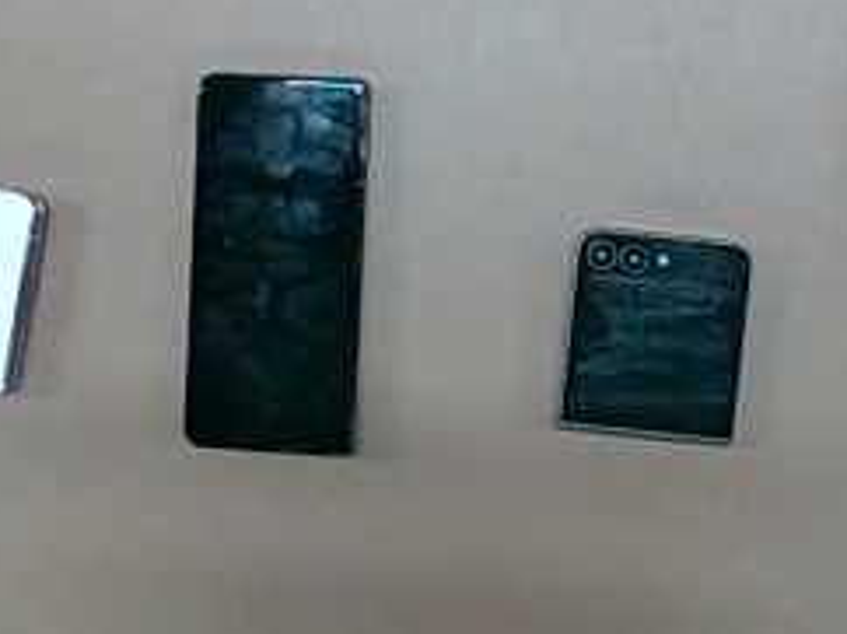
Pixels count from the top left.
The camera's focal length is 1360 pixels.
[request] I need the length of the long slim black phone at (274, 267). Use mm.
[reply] 155 mm
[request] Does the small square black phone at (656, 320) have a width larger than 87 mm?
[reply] no
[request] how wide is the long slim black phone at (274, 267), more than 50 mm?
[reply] yes
